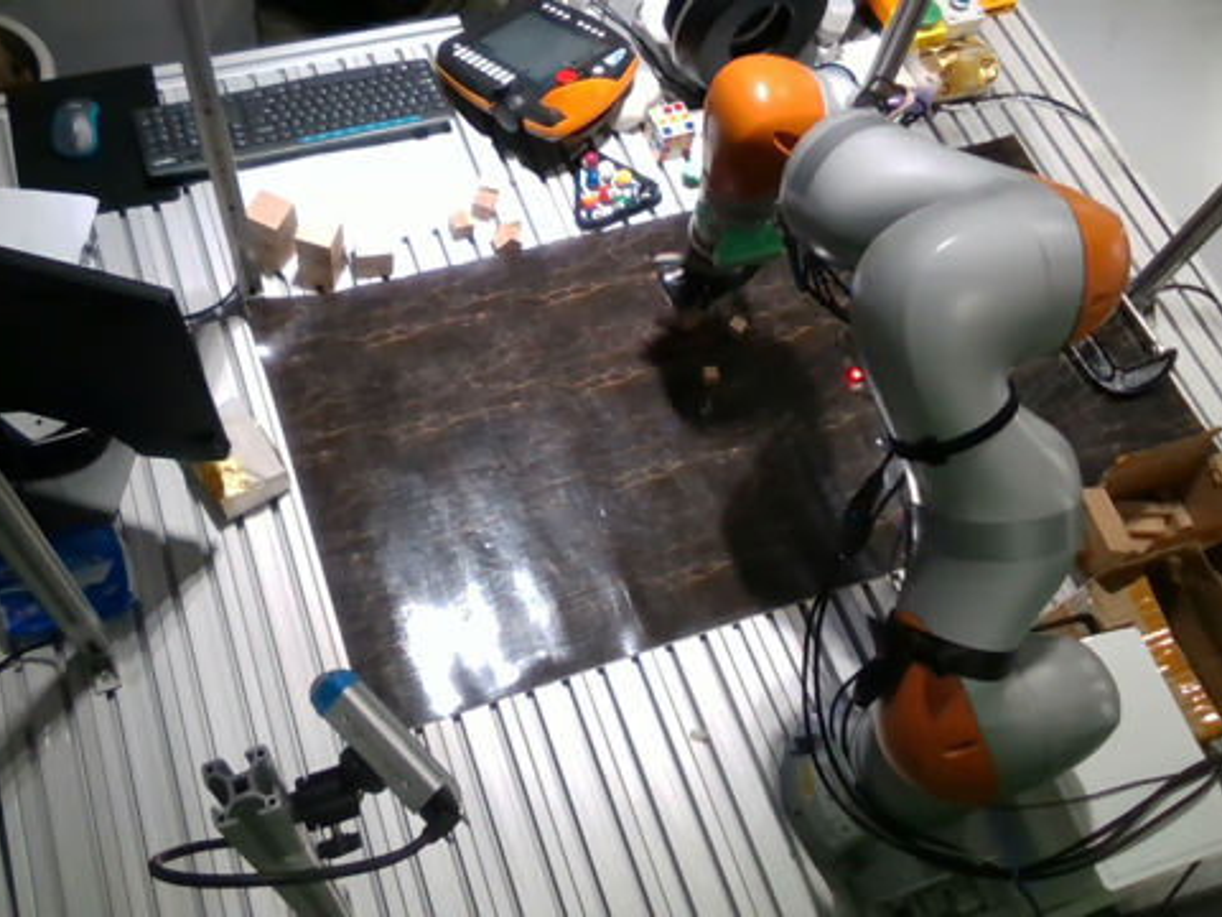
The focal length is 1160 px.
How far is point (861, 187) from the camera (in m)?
0.988
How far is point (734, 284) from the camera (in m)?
1.506
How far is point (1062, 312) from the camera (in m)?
0.857
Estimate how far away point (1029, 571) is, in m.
0.915
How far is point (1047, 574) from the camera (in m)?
0.921
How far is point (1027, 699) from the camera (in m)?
0.954
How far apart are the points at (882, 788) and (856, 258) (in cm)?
46.2
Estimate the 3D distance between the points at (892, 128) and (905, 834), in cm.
67.6
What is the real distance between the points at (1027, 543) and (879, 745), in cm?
21.6
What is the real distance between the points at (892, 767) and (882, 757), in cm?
1.2
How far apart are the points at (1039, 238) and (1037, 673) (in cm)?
37.4
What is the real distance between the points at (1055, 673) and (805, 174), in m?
0.484
